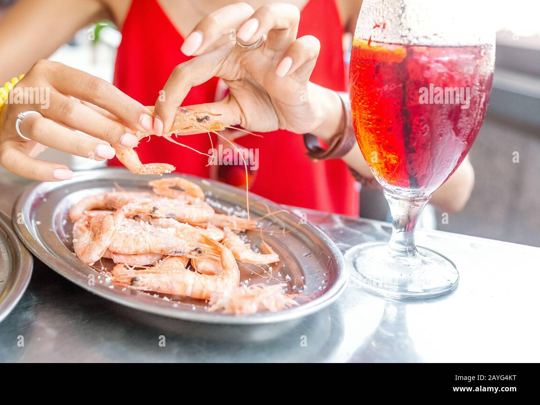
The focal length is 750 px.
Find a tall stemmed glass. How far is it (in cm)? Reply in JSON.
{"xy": [417, 117], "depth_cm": 43.7}
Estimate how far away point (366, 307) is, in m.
0.445
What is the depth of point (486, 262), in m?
0.507
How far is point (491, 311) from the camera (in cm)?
44.8
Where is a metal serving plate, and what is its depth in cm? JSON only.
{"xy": [293, 248], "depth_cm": 49.6}
